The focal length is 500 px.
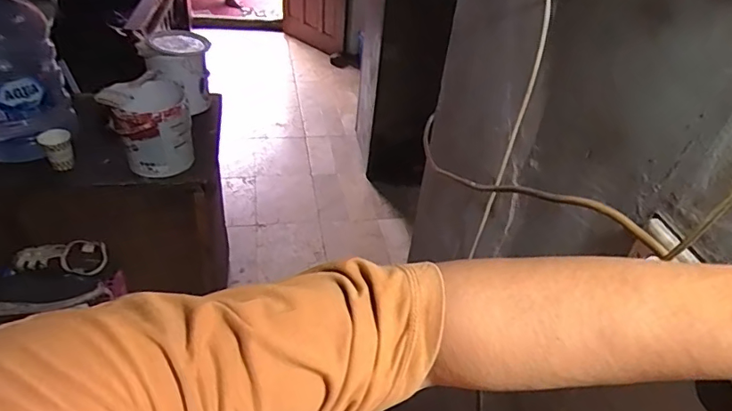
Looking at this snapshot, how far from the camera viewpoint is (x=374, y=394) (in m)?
0.316

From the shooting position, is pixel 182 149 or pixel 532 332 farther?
pixel 182 149

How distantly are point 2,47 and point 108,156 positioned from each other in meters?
0.418

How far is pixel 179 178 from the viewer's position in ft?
4.904

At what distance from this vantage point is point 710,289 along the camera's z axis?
0.816ft

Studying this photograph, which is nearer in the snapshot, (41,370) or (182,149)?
(41,370)

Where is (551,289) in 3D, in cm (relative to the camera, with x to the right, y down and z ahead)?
(10.6, 4.8, 28.7)

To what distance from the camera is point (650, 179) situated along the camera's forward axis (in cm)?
50.1

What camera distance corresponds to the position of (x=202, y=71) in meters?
1.807

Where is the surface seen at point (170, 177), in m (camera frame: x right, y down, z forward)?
(-0.583, -0.084, 1.494)

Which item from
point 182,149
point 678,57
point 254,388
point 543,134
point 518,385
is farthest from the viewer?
point 182,149

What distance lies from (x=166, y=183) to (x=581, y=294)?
1.415 meters

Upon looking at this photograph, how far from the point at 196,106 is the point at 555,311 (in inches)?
71.13

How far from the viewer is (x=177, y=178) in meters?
1.495

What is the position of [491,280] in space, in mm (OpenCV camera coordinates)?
(77, 46, 307)

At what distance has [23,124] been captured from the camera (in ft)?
4.927

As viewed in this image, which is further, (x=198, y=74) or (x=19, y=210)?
(x=198, y=74)

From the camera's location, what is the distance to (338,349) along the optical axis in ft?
0.965

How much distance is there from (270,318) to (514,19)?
673 mm

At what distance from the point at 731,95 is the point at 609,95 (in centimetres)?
16.9

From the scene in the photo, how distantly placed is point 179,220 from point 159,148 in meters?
0.240

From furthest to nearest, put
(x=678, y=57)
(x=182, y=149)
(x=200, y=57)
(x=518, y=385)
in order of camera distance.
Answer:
(x=200, y=57), (x=182, y=149), (x=678, y=57), (x=518, y=385)

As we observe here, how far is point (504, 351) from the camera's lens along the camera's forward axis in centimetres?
29.1
